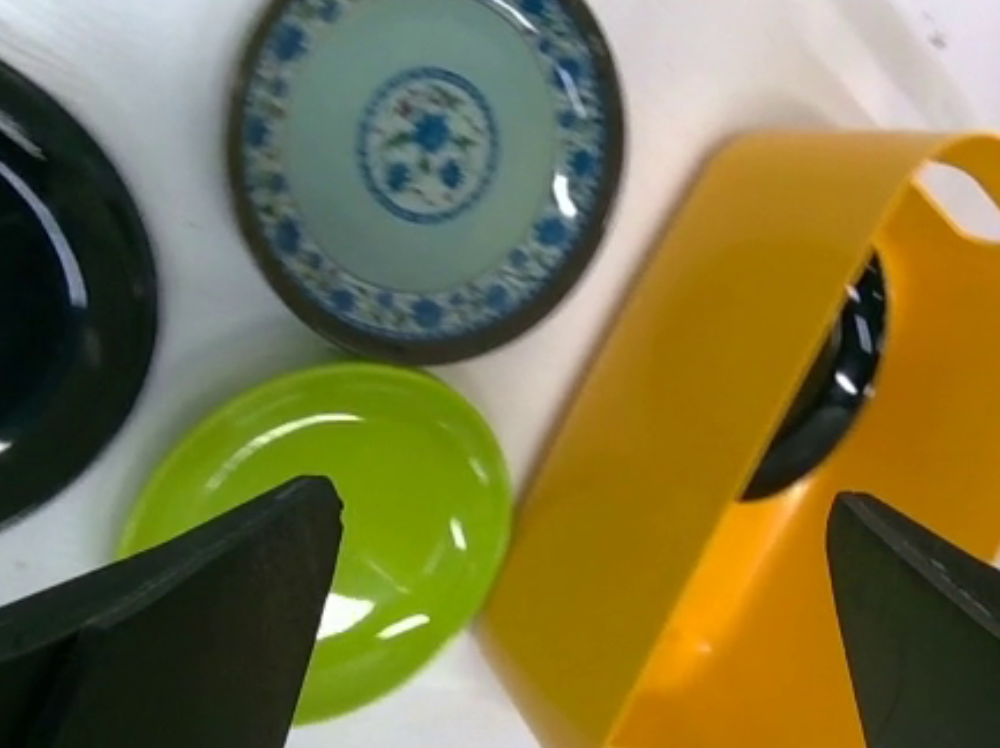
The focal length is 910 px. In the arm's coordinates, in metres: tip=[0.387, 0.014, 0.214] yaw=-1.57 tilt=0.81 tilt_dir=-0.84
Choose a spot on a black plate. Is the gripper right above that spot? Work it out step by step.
Black plate: pixel (17, 282)
Spot straight below the gripper: (225, 271)
Gap right in the picture ≈ -0.059 m
Gap up in the picture ≈ 0.007 m
Picture right, in the arm's axes = (cos(yaw), sin(yaw)) = (cos(-1.57), sin(-1.57)) = (0.001, -1.000)
Picture up, in the arm's axes = (-sin(yaw), cos(yaw)) = (1.000, 0.001)
Move = gap right × picture right + gap up × picture up = -0.059 × (0.001, -1.000) + 0.007 × (1.000, 0.001) = (0.007, 0.059) m
Target = tip + move = (0.387, 0.014) + (0.007, 0.059) = (0.394, 0.073) m
Distance to move = √(0.007² + 0.059²) = 0.059 m
Lined up (within 0.02 m)? 0.059 ≥ 0.02, so no
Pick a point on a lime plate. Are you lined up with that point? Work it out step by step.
Lime plate: pixel (412, 455)
Spot straight below the gripper: (225, 271)
Gap right in the picture ≈ 0.058 m
Gap up in the picture ≈ -0.081 m
Picture right, in the arm's axes = (cos(yaw), sin(yaw)) = (cos(-1.57), sin(-1.57)) = (0.001, -1.000)
Picture up, in the arm's axes = (-sin(yaw), cos(yaw)) = (1.000, 0.001)
Move = gap right × picture right + gap up × picture up = 0.058 × (0.001, -1.000) + (-0.081) × (1.000, 0.001) = (-0.081, -0.058) m
Target = tip + move = (0.387, 0.014) + (-0.081, -0.058) = (0.306, -0.044) m
Distance to move = √((-0.081)² + (-0.058)²) = 0.100 m
Lined up (within 0.02 m)? 0.100 ≥ 0.02, so no
